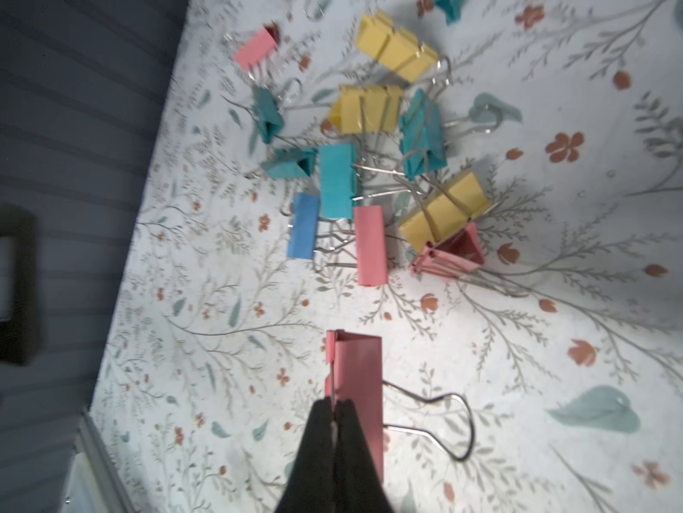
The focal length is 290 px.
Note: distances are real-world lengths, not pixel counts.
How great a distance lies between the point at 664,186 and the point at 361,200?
161 mm

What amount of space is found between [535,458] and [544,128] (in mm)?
165

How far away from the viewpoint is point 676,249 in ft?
0.429

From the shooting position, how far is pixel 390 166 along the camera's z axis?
0.214 meters

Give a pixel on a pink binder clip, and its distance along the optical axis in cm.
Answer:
[358, 377], 10.1 cm

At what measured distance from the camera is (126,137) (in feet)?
1.429

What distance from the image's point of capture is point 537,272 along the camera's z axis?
6.22 inches

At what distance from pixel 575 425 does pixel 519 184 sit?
0.118m

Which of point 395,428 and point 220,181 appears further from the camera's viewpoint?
point 220,181

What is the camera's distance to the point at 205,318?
0.324 metres

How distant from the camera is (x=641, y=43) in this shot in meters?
0.143

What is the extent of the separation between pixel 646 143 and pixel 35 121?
1.936 feet

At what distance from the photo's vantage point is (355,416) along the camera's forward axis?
8.4 centimetres

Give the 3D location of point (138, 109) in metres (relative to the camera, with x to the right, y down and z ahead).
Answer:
(-0.316, -0.213, 0.437)

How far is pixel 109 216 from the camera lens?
0.447 meters

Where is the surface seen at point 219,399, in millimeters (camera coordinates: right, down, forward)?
(-126, 137, 296)

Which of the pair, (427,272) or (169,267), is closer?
(427,272)
